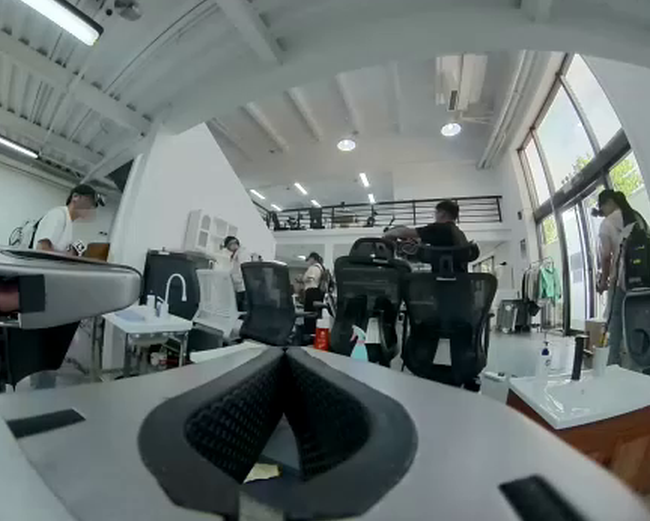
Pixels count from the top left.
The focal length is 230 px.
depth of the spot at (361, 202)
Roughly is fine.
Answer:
641 centimeters
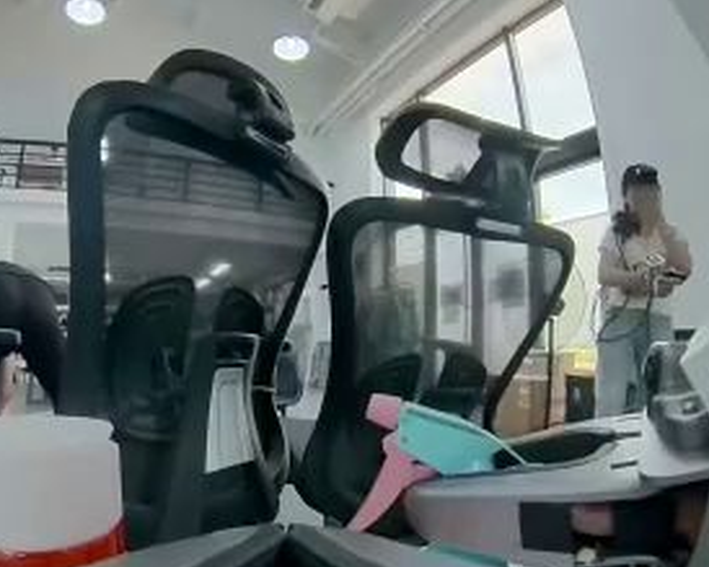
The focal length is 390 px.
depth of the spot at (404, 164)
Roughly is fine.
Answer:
70 centimeters
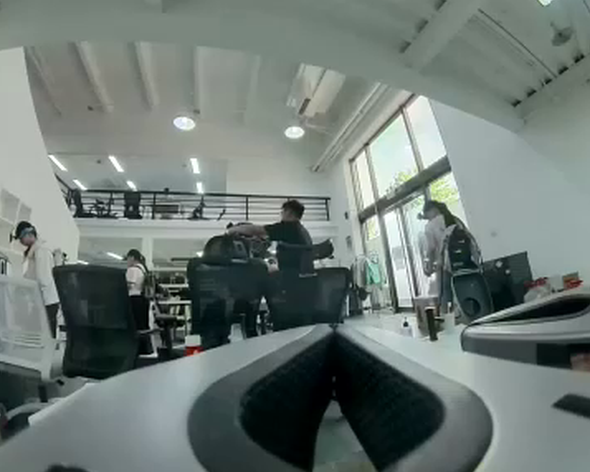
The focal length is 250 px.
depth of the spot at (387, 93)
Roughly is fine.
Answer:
396 centimeters
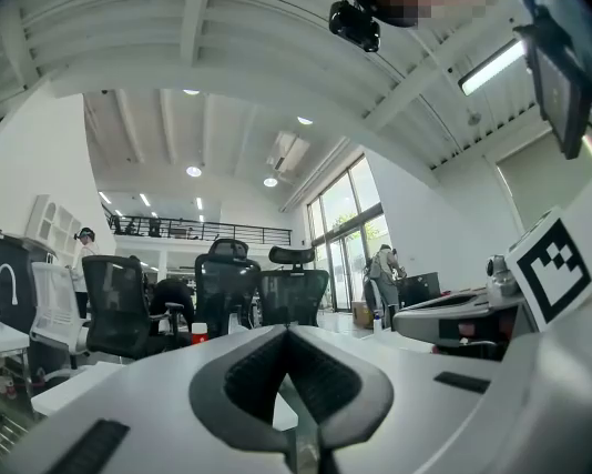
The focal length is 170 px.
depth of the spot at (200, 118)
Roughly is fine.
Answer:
379 centimeters
